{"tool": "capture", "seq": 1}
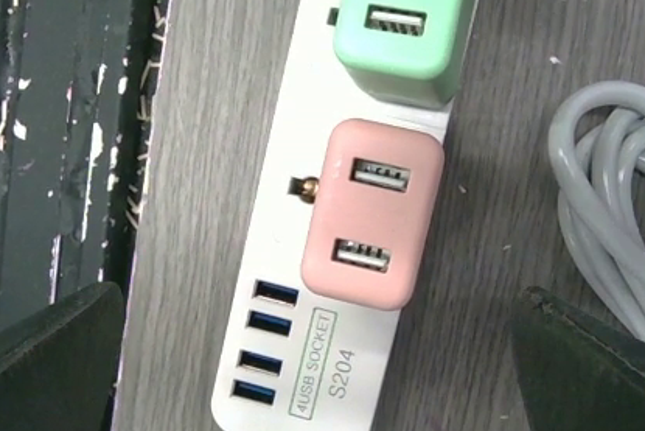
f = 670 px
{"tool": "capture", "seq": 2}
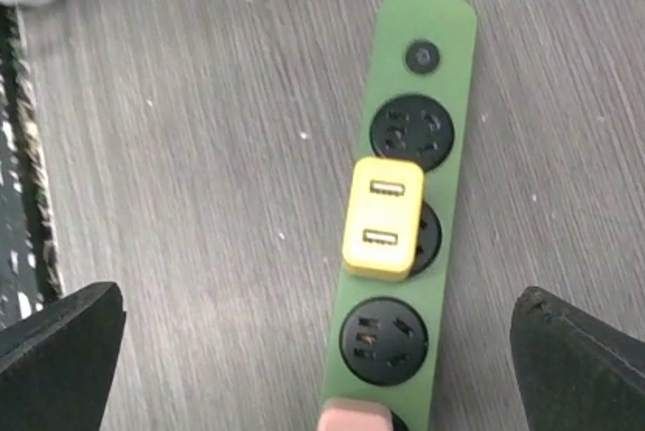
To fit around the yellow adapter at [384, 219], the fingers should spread 26 mm.
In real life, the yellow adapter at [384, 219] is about 42 mm long.
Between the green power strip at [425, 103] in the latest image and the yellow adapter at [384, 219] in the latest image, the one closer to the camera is the yellow adapter.
